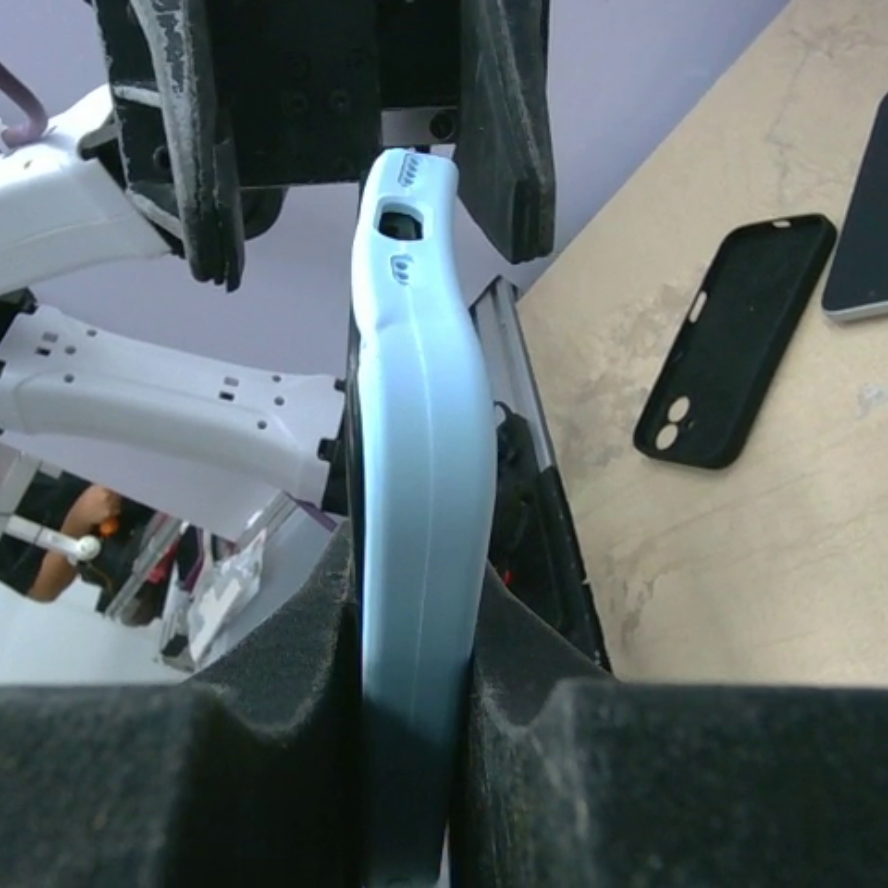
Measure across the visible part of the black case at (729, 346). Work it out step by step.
Physical span: about 15.3 cm
Edges: (678, 461), (787, 218)
Span in pixels = sqrt((787 - 678)^2 + (461 - 218)^2) = 266 px
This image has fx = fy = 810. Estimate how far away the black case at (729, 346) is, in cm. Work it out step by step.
Depth = focal length * physical span / span in pixels = 810 * 15.3 / 266 = 46.6 cm
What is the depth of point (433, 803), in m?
0.084
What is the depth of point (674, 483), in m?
0.446
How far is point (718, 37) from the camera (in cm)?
59.6
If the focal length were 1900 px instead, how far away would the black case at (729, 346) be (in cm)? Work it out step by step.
Depth = focal length * physical span / span in pixels = 1900 * 15.3 / 266 = 109.3 cm
